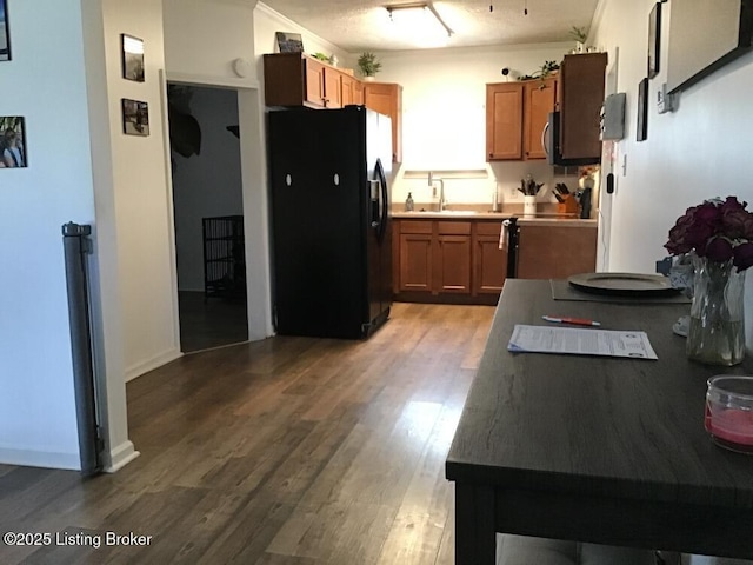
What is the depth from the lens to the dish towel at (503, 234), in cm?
519.5
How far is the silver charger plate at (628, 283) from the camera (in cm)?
195.9
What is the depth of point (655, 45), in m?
2.590
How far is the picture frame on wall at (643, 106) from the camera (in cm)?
286.7
